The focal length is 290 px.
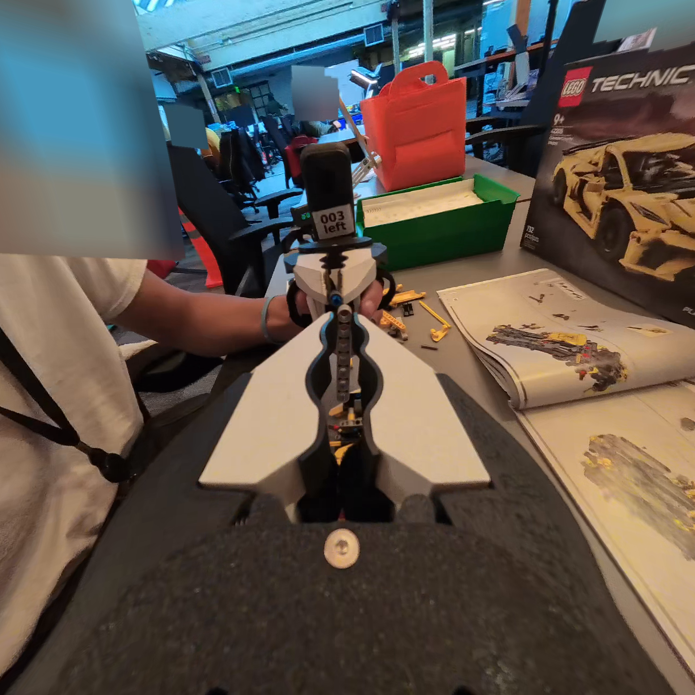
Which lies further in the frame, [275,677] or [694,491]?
[694,491]

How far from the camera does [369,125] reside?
3.415ft

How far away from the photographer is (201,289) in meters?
2.590

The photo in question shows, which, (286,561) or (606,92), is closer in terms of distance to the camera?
(286,561)

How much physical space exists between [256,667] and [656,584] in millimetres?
288

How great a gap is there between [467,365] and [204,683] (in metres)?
0.377

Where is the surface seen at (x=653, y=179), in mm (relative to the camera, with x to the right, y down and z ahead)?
(357, -195, 340)

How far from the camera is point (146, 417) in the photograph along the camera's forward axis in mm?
513

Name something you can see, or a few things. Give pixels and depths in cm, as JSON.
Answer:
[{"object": "slim grey holed beam", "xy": [343, 361], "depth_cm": 15.6}]

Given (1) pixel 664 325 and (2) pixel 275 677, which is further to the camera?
(1) pixel 664 325

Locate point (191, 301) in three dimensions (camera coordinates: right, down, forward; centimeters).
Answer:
(-23.6, -7.0, 44.2)

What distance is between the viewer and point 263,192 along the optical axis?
13.730 ft

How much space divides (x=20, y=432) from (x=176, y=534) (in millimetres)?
353

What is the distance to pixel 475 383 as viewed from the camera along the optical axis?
0.347m

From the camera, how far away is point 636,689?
3.8 centimetres

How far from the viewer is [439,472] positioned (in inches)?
2.59

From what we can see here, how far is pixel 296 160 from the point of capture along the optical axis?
285.0cm

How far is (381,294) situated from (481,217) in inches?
16.31
